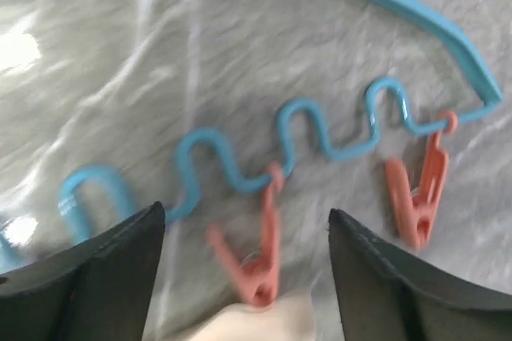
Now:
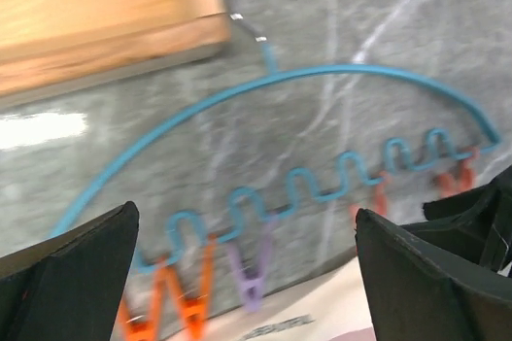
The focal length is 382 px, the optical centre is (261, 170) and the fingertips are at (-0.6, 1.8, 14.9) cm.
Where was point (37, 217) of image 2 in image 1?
out of view
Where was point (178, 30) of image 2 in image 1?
out of view
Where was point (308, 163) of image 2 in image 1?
[111, 158]
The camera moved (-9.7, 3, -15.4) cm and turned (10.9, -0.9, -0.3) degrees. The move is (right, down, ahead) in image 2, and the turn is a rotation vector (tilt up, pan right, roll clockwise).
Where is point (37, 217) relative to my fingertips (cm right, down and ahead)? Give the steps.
In image 1: out of view, so can't triangulate
Depth ~ 24.8 cm
Right of the camera ~ -14.7 cm
Down from the camera ~ 3.1 cm
From the fingertips = (right, down, depth) - fingertips = (-14.7, 3.1, 24.8) - (-0.6, 1.8, 14.9) = (-14.1, 1.3, 9.9) cm
Between the fingers? no
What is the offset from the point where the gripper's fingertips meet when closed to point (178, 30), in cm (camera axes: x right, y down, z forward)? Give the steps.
In image 1: out of view, so can't triangulate
Depth ~ 21.5 cm
Right of the camera = (x - centre x) * depth / focal length = (178 - 261) * 21.5 / 382 = -4.7 cm
Down from the camera = (y - centre y) * depth / focal length = (30 - 170) * 21.5 / 382 = -7.9 cm
From the fingertips = (right, down, depth) - fingertips = (-4.7, -7.9, 21.5) - (-0.6, 1.8, 14.9) = (-4.1, -9.7, 6.6) cm
Between the fingers? no
